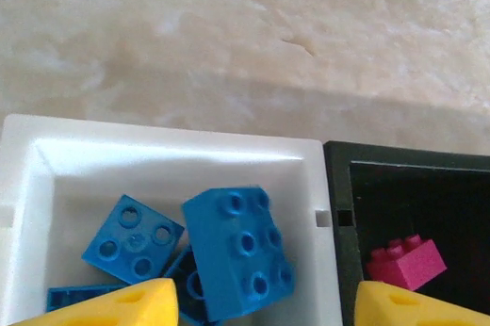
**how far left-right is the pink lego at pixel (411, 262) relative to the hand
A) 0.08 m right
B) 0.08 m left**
A

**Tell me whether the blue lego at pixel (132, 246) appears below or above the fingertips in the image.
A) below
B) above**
B

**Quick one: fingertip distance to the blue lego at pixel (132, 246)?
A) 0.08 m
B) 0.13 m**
A

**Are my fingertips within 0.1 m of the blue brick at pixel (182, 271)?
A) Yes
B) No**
A

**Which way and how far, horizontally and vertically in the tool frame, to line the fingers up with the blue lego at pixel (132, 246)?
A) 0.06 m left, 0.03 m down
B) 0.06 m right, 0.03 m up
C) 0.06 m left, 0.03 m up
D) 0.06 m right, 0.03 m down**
A

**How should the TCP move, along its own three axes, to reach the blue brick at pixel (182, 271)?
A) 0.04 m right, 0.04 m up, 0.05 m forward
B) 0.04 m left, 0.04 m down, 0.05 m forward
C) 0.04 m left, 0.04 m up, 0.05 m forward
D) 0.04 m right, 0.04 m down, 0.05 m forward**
B

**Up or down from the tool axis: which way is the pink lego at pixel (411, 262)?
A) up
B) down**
B

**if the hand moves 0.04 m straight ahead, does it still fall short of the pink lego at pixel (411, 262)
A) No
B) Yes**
B

